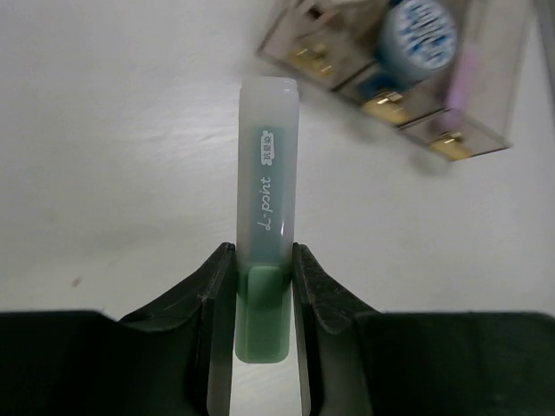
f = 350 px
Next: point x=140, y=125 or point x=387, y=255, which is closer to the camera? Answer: Point x=140, y=125.
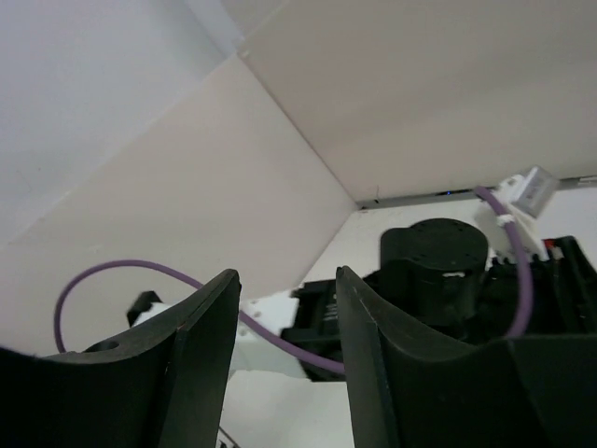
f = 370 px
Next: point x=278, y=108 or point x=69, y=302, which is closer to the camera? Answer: Point x=69, y=302.
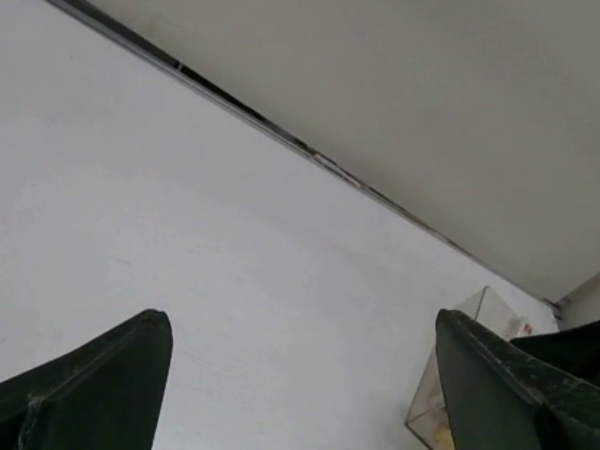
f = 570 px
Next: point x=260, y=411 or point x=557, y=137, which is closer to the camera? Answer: Point x=260, y=411.
